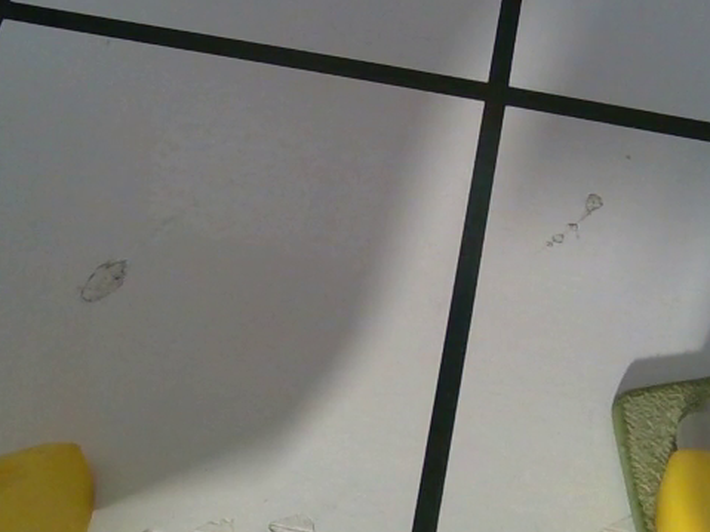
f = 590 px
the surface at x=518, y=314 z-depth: 10.1 centimeters
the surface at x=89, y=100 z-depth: 11.2 centimeters
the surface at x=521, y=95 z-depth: 10.9 centimeters
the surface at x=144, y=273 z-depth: 10.4 centimeters
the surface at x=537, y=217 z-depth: 10.4 centimeters
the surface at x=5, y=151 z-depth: 11.0 centimeters
